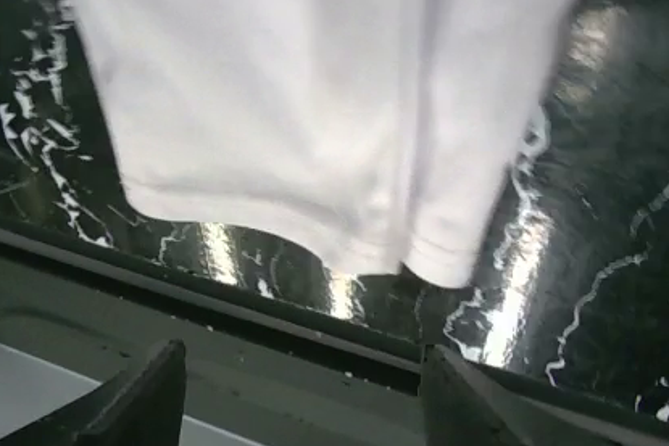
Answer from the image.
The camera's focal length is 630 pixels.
- remaining gripper advance to the white cloth at x=319, y=53?
- 4.1 in along the approach axis.
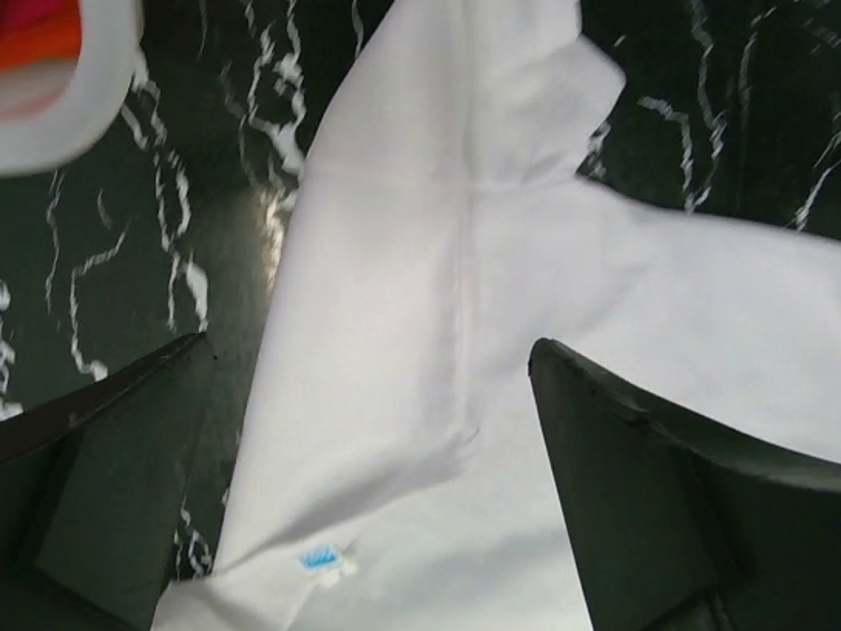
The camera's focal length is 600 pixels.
- remaining gripper advance to the white cloth at x=448, y=244?
- 3.6 in along the approach axis.
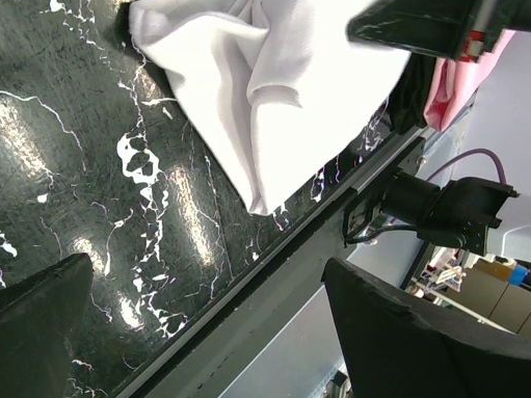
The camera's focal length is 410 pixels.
- remaining gripper advance to the white cloth at x=269, y=80?
- 5.3 in along the approach axis.
